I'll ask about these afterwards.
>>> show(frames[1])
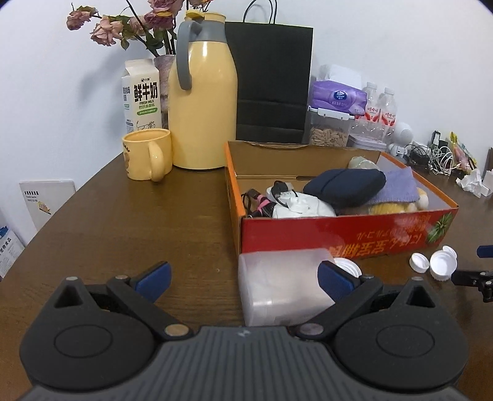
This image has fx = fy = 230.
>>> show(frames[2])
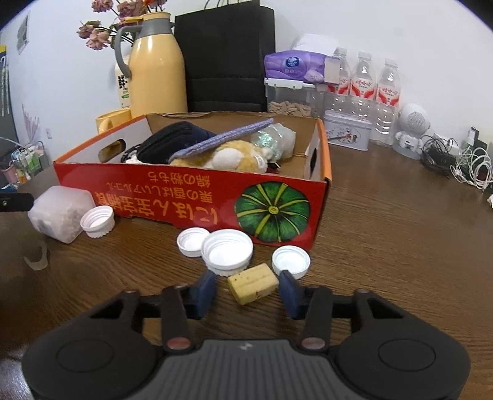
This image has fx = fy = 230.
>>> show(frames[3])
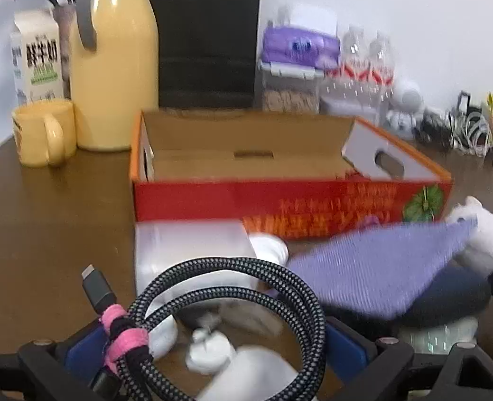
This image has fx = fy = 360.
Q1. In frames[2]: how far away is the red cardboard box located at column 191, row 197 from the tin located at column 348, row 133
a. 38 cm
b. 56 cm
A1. a.

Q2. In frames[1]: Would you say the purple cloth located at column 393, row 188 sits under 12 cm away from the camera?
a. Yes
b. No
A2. b.

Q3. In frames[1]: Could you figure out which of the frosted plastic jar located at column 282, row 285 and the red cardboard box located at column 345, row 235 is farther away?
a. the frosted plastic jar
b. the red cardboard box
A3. b.

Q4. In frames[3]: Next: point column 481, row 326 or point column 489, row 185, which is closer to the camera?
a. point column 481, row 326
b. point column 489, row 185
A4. a.

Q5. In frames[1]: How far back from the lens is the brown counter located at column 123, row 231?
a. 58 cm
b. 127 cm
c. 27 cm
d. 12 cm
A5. c.

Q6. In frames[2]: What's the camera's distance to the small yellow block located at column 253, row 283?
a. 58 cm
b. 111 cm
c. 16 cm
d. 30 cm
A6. c.

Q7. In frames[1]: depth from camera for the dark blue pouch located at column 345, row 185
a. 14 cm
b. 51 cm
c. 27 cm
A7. c.

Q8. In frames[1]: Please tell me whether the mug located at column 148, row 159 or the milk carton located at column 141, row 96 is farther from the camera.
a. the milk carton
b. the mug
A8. a.

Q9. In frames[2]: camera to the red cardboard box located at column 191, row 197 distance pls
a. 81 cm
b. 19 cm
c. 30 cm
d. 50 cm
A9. b.

